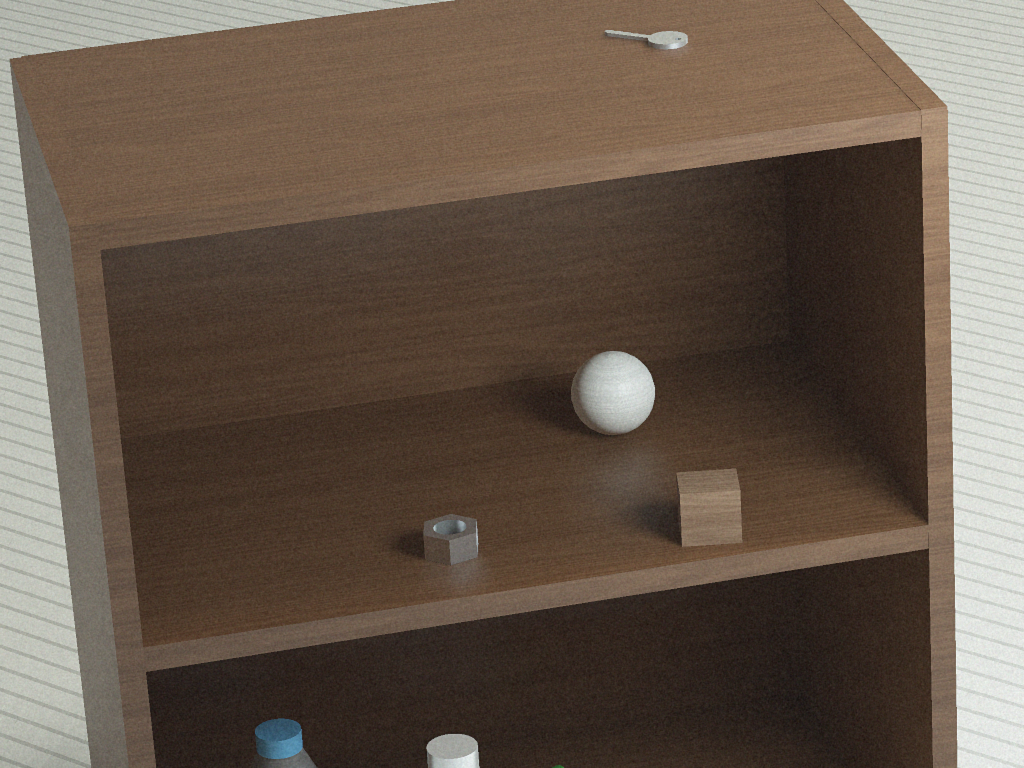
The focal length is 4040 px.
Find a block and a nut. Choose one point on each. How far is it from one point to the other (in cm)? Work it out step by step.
Block: pixel (709, 507), depth ~ 244.8 cm
Nut: pixel (450, 539), depth ~ 244.7 cm
Offset in the image plane ~ 15.8 cm
Depth offset = 244.8 - 244.7 = 0.1 cm
Total distance = sqrt(offset in the image plane**2 + depth offset**2) = sqrt(15.8**2 + 0.1**2) = 15.8 cm
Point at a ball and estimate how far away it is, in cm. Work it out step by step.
Position in the image: (613, 393)
Edge pixels: (571, 393), (654, 393)
Apparent size = 654 - 571 = 83 px
Real size ~ 5.3 cm
Distance from the camera = focal length * real size / apparent size = 4040 * 5.3 / 83 = 258.0 cm
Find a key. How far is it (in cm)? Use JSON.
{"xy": [655, 38], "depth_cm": 248.8}
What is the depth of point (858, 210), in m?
2.518
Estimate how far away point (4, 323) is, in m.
3.578
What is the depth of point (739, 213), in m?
2.688
